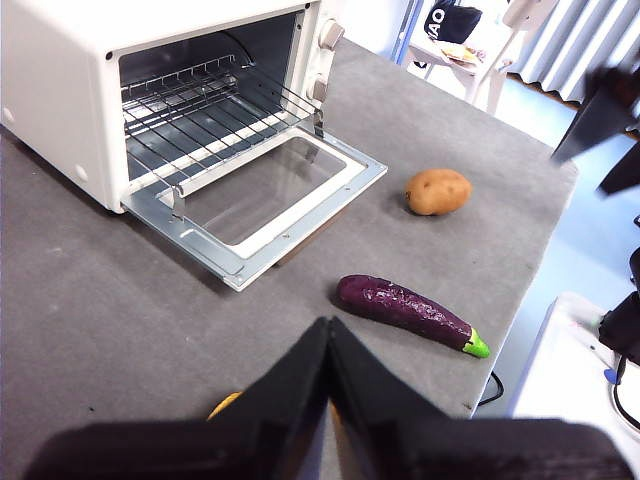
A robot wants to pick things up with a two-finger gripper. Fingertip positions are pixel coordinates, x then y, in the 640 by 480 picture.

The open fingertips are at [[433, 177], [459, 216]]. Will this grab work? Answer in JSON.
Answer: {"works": true}

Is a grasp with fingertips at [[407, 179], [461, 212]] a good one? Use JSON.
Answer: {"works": true}

